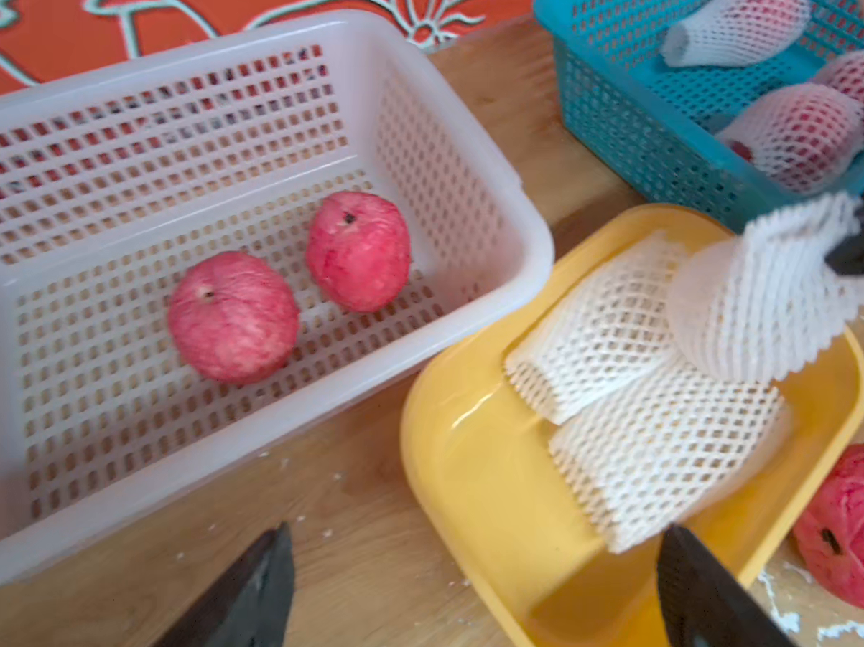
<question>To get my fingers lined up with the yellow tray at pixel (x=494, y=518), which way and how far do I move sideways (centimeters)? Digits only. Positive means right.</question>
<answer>1.1</answer>
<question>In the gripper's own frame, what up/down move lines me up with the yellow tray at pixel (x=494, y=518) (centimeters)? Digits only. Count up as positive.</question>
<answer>-14.9</answer>
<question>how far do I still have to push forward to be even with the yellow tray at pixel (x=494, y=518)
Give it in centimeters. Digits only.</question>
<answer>12.3</answer>
